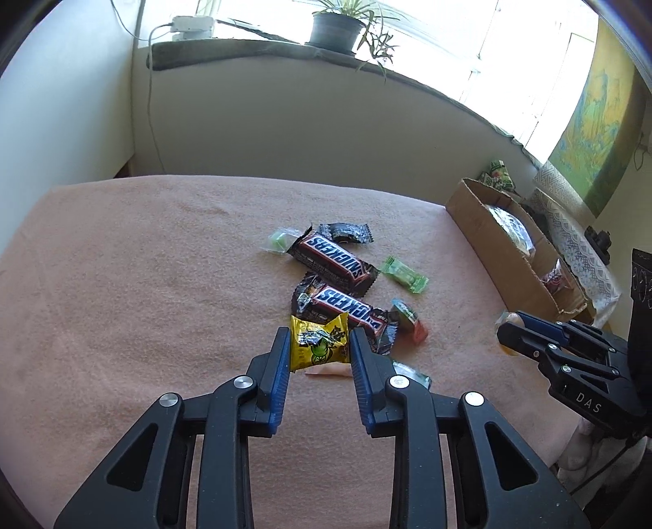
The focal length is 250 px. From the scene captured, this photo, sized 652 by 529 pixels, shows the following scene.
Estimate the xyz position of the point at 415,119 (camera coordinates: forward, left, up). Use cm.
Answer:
(60.3, -27.9, 44.6)

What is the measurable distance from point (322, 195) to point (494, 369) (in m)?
0.275

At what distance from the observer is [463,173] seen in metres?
0.777

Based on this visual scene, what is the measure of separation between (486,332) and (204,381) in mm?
260

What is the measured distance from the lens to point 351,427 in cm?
13.6

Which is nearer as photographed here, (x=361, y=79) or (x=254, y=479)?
(x=254, y=479)

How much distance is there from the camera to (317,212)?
27.3 centimetres

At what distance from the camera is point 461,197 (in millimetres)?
323

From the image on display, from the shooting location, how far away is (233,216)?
0.235 metres

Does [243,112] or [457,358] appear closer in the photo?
[457,358]

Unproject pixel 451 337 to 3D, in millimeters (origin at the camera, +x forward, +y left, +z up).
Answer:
(202, -120, -61)

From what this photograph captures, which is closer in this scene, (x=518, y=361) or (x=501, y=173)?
(x=518, y=361)

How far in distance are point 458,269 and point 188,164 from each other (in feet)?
2.239

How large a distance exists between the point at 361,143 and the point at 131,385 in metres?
0.727

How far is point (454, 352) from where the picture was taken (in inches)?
7.53

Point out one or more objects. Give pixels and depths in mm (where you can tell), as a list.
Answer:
- yellow candy packet (318, 340): 113 mm
- pink blanket (142, 292): 158 mm
- potted plant (337, 24)

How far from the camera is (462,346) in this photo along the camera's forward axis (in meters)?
0.197

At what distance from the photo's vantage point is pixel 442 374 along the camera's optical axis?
175 millimetres
